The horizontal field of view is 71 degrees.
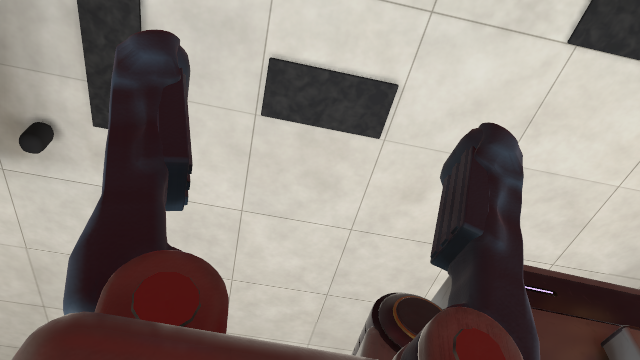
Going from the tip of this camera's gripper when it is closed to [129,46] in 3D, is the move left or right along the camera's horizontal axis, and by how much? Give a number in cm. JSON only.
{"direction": "left", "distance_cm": 4.4}

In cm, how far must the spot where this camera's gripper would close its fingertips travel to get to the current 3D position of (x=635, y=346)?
44.5

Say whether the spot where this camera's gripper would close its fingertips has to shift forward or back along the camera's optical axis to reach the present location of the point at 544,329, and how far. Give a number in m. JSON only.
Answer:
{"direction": "forward", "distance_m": 0.337}

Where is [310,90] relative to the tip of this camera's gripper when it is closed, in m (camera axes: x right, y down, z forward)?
(-0.042, -0.360, 1.771)

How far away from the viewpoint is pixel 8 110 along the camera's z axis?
2.020m

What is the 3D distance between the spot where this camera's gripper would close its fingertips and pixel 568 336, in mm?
459

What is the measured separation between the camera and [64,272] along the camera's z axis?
2.746 meters

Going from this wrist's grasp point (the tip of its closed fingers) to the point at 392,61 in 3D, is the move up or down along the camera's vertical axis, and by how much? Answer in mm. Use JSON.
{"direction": "up", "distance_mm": 464}

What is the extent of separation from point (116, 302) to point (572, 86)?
2.143 m

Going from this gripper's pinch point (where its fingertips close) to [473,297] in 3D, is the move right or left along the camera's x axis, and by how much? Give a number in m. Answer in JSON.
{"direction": "right", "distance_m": 0.027}

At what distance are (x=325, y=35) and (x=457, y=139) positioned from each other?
0.776 meters

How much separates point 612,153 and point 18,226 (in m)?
3.098

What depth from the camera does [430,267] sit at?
2618mm

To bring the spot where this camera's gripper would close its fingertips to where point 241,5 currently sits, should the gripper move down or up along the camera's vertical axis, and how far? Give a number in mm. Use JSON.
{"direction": "up", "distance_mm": 643}

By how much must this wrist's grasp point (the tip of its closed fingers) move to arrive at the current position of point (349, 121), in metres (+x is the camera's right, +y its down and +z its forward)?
(0.129, -0.241, 1.862)

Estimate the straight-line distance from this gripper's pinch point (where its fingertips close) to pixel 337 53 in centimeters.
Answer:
175.4

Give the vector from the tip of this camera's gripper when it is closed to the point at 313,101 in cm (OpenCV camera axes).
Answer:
(-3.0, -32.0, 180.4)

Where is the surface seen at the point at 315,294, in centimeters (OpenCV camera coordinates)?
(-2.8, 72.1, 281.3)

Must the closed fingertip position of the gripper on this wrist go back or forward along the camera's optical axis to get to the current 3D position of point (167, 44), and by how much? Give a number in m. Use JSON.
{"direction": "back", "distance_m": 0.022}

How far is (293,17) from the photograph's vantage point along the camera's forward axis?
171.8 centimetres
